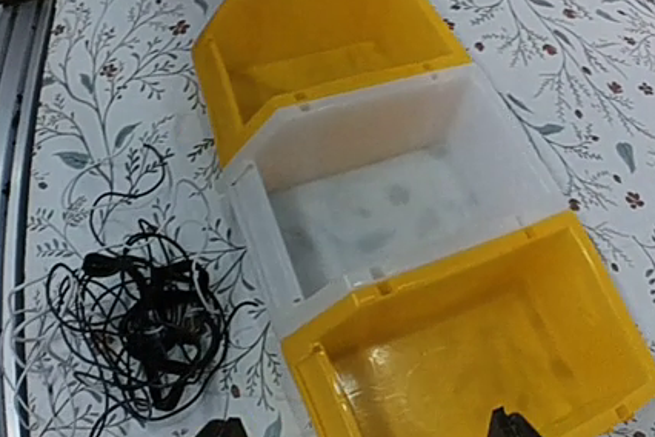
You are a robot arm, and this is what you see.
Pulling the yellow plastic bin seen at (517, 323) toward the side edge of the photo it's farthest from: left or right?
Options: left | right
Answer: left
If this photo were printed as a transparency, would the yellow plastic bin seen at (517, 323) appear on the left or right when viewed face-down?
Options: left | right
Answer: left
